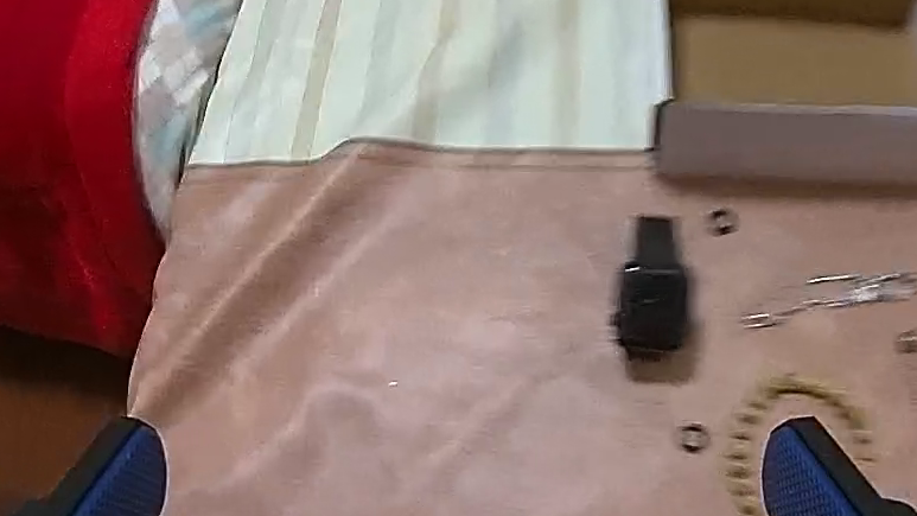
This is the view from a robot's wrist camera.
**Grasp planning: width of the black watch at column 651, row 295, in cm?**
roughly 3.3 cm

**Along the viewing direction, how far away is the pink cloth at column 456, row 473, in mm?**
329 mm from the camera.

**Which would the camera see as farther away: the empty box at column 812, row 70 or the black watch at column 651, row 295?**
Looks like the empty box.

